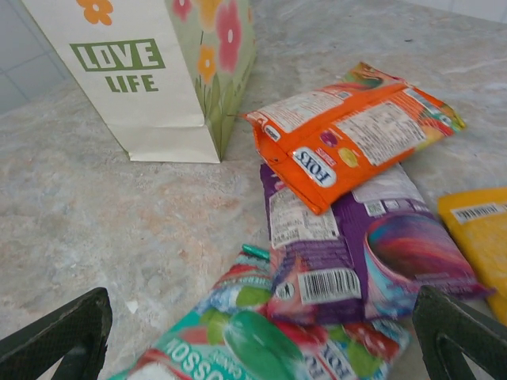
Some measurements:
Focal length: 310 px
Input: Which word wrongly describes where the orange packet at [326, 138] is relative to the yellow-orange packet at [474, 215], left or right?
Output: right
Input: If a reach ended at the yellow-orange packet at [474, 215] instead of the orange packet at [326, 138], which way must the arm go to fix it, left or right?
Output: left
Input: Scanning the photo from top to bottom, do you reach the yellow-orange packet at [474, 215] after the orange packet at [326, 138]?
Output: yes
